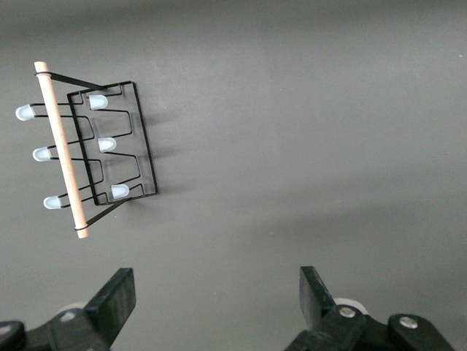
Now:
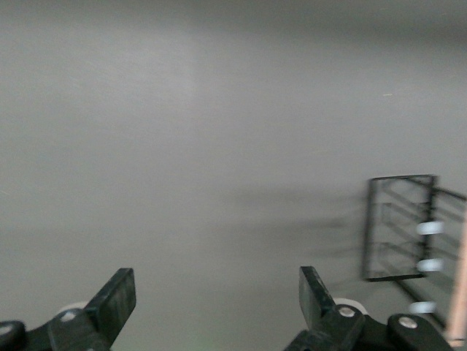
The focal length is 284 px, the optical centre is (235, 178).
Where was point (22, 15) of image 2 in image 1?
[113, 57]
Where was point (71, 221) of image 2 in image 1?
[174, 234]
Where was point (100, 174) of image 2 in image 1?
[195, 185]
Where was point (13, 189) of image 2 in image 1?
[121, 213]
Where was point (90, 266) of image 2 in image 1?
[197, 273]
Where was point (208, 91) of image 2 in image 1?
[284, 89]
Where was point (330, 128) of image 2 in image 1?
[406, 101]
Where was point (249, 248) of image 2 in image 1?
[344, 233]
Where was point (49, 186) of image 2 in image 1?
[151, 204]
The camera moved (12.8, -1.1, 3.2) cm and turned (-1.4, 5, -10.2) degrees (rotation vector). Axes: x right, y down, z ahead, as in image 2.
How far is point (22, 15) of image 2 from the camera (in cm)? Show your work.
In image 1: (113, 57)
Lens distortion: small
Without the rotation = (113, 57) rotated by (1.4, -5, 10.2) degrees = (107, 21)
Shift in x = 107 − 22 = 85 px
Pixels from centre = 107 − 235 = -128 px
Depth = (focal length × move right − pixels from centre × move ahead) ÷ shift = (284 × 12.8 − (-128) × 3.2) ÷ 85 = (3635.2 − (-409.6)) ÷ 85 = 4044.8 ÷ 85 = 47.6 cm
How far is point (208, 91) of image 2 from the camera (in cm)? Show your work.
In image 1: (284, 89)
Lens distortion: small
Without the rotation = (284, 89) rotated by (1.4, -5, 10.2) degrees = (275, 90)
Shift in x = 275 − 208 = 67 px
Pixels from centre = 275 − 235 = 40 px
Depth = (focal length × move right − pixels from centre × move ahead) ÷ shift = (284 × 12.8 − 40 × 3.2) ÷ 67 = (3635.2 − 128) ÷ 67 = 3507.2 ÷ 67 = 52.3 cm
